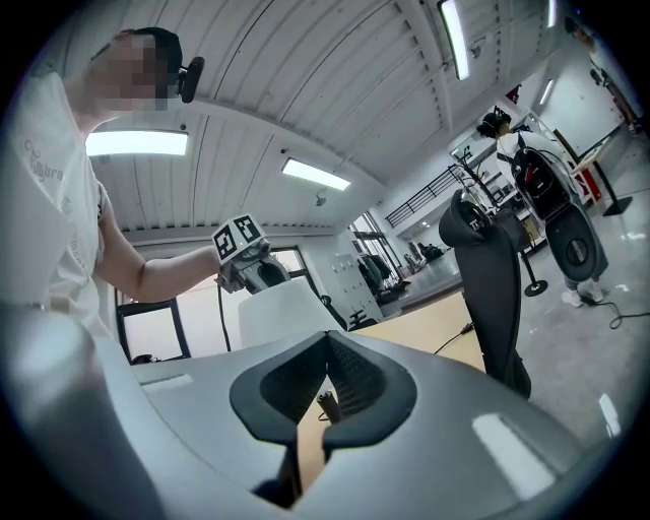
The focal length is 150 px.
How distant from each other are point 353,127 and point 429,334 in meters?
2.46

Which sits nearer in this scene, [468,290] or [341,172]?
[468,290]

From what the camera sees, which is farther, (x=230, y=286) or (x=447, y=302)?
(x=447, y=302)

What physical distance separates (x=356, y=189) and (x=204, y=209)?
2.92 metres

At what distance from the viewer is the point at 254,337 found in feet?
0.66

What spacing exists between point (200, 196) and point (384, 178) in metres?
3.54

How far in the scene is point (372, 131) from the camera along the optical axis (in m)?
1.92

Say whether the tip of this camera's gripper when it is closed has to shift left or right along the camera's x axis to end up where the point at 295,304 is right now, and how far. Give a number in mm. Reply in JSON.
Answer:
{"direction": "left", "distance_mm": 44}

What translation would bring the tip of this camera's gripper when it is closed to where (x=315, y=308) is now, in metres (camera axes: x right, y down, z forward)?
(-0.013, 0.034, 0.145)

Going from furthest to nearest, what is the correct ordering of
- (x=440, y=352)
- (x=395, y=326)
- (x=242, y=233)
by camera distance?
(x=395, y=326) > (x=440, y=352) > (x=242, y=233)

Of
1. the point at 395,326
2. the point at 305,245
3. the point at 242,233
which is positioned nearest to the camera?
the point at 242,233

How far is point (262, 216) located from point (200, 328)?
83.97 inches

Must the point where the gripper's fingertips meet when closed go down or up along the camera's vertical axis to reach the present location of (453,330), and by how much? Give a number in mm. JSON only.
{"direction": "down", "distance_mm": 201}

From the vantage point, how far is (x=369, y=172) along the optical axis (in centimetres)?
281.2

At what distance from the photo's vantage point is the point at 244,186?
1.89 m

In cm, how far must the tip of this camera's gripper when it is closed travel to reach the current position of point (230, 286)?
28.3

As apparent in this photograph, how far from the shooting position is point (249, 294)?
254.2 cm

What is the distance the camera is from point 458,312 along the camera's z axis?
0.49 metres

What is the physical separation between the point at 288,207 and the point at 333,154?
133.2 centimetres

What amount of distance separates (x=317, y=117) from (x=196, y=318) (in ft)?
10.49

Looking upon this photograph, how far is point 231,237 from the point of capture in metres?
0.25

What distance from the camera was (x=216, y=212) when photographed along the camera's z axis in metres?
2.01

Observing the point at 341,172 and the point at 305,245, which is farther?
the point at 305,245

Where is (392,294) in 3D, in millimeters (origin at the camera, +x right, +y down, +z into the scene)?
(1725, 988, 3819)

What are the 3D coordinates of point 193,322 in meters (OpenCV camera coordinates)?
(-1.988, 0.977, 1.744)

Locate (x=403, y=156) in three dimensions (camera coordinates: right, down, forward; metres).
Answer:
(1.627, -2.131, 2.733)

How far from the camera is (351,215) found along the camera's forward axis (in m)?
3.91
